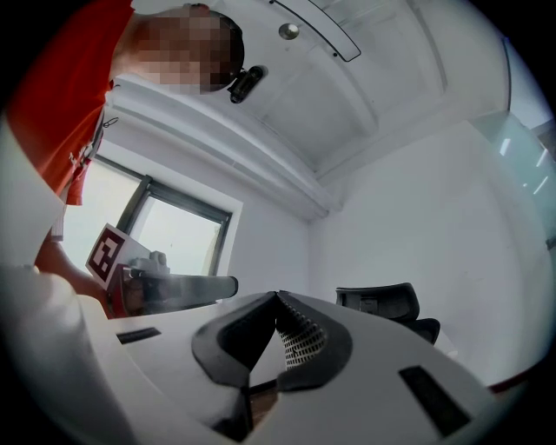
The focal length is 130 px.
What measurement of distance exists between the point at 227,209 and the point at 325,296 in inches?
57.97

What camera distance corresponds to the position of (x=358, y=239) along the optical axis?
1.32 metres

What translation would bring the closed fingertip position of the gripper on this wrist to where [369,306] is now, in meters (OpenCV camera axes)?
(0.316, 0.234, 0.238)

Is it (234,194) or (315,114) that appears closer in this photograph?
(234,194)

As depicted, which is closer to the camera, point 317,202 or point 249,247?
point 249,247

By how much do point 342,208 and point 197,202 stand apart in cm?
172.1

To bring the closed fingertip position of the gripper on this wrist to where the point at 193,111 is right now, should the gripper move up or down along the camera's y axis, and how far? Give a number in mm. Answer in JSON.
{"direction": "up", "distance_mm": 870}

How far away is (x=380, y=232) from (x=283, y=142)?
1985 millimetres

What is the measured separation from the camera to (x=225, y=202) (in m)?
1.25

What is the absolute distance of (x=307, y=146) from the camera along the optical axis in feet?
7.17

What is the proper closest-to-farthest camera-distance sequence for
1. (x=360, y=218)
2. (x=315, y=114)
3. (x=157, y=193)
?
(x=157, y=193) → (x=360, y=218) → (x=315, y=114)

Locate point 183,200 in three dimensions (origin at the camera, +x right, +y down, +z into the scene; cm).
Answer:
(-89.7, -20.2, 108.2)

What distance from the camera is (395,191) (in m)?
1.15

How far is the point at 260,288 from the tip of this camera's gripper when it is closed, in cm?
112.8

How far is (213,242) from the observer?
123.4 cm

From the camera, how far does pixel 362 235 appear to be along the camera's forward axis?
1.30 metres

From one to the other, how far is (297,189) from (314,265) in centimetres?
97.6

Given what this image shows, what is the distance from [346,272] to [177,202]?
1.85 metres

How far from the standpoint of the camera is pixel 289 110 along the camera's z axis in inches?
65.72

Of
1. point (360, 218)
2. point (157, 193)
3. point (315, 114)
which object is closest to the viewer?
point (157, 193)

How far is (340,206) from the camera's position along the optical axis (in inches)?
64.50

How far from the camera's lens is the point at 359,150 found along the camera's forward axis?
1.75 meters

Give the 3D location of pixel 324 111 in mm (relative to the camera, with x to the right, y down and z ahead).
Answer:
(716, -1705, 1622)

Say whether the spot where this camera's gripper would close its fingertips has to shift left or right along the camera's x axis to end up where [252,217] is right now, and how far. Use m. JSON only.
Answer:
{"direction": "left", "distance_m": 0.249}

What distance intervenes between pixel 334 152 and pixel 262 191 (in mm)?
1714

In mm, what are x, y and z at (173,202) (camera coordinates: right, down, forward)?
(-988, -176, 1038)

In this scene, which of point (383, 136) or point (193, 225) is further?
point (383, 136)
